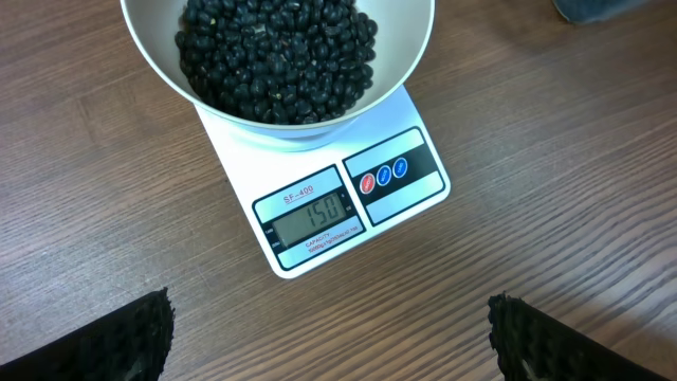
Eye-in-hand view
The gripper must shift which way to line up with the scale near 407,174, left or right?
right
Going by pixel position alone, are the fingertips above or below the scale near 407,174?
below
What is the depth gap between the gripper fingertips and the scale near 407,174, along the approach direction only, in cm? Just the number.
17.6
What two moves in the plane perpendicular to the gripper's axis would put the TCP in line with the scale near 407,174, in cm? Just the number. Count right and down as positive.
(5.3, 3.4)
